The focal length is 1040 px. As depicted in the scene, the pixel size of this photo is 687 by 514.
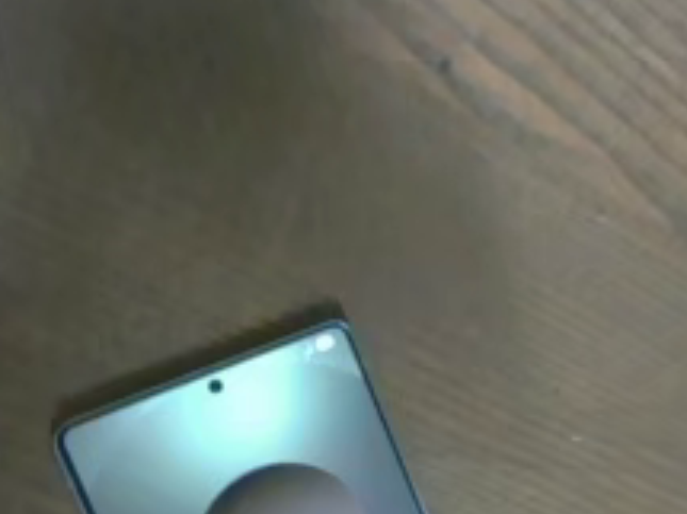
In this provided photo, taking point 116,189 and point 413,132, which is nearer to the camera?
point 116,189

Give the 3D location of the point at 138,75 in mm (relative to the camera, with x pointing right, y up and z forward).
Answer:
(-50, 47, 295)

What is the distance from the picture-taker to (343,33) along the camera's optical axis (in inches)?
12.57

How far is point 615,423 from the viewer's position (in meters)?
0.325

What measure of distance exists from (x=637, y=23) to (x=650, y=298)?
0.100 meters

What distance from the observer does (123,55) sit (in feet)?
0.967

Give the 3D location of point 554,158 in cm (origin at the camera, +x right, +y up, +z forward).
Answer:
(6.8, 3.3, 33.7)

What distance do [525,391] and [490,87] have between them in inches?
3.82

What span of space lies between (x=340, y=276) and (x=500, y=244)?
54 millimetres

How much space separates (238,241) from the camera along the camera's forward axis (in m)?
0.294

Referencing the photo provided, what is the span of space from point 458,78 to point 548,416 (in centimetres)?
10.9

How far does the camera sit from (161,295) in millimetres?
284

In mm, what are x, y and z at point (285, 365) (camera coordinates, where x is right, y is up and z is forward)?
(-14, -28, 282)

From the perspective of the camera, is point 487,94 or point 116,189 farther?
point 487,94

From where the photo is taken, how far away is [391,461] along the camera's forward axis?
11.26 inches

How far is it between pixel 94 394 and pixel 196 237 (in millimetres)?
47

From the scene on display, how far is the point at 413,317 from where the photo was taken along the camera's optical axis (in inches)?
12.09

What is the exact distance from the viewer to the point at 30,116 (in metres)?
0.283

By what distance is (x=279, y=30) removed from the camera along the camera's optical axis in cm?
31.2

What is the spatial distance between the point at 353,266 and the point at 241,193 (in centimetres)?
3.6
